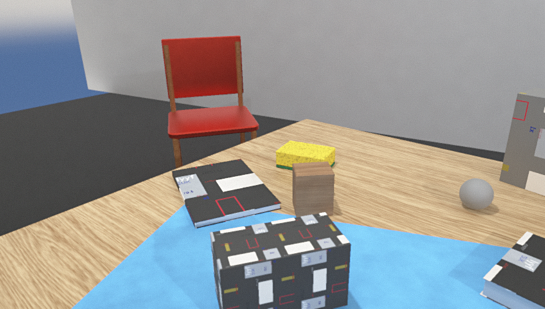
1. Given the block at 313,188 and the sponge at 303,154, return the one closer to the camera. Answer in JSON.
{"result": "block"}
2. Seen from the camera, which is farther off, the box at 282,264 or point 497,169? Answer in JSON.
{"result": "point 497,169"}
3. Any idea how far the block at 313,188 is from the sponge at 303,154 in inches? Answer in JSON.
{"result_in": 6.2}
